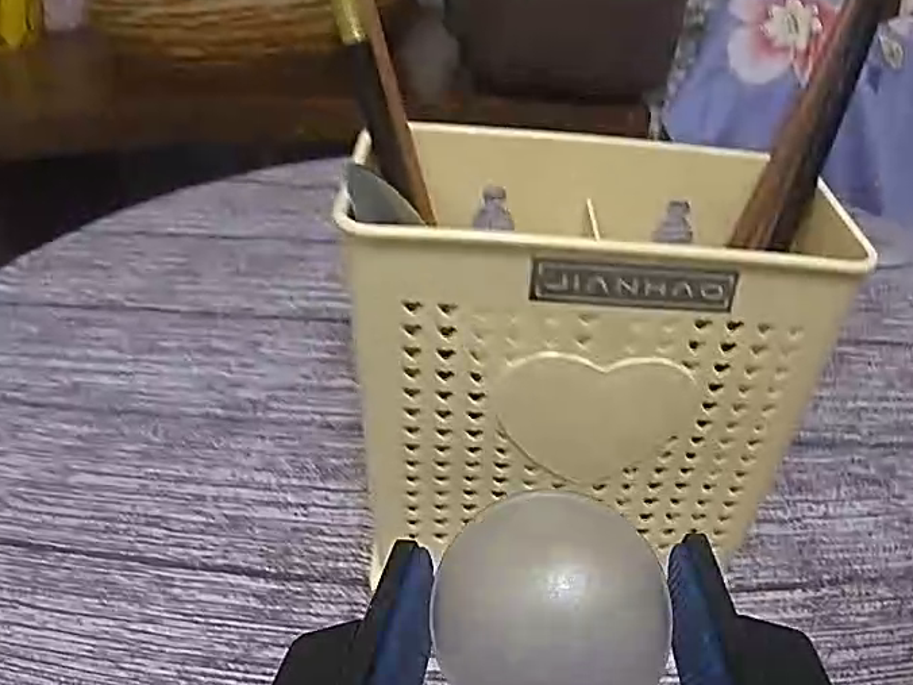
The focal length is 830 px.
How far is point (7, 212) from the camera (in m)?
0.704
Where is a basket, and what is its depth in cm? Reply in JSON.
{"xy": [561, 353], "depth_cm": 21.7}
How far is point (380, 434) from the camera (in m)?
0.234
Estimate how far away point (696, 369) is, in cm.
22.4
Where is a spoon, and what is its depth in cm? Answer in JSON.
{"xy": [546, 603], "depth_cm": 11.0}
